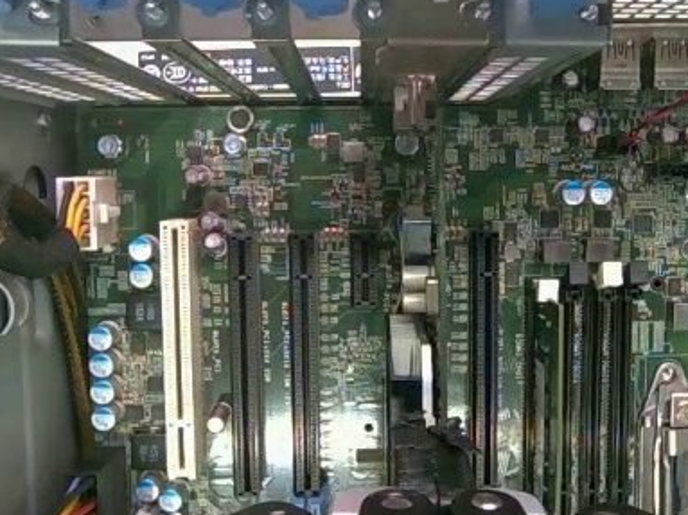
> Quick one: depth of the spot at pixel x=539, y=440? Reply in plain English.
In this image, the depth of the spot at pixel x=539, y=440 is roughly 24.7 cm.
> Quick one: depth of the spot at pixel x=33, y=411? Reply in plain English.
In this image, the depth of the spot at pixel x=33, y=411 is roughly 22.5 cm.
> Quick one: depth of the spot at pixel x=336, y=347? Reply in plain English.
In this image, the depth of the spot at pixel x=336, y=347 is roughly 24.7 cm.
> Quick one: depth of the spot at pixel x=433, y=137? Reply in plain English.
In this image, the depth of the spot at pixel x=433, y=137 is roughly 23.8 cm.
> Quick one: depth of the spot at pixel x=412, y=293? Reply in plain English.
In this image, the depth of the spot at pixel x=412, y=293 is roughly 18.8 cm.
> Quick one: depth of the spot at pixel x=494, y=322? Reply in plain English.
In this image, the depth of the spot at pixel x=494, y=322 is roughly 24.2 cm.
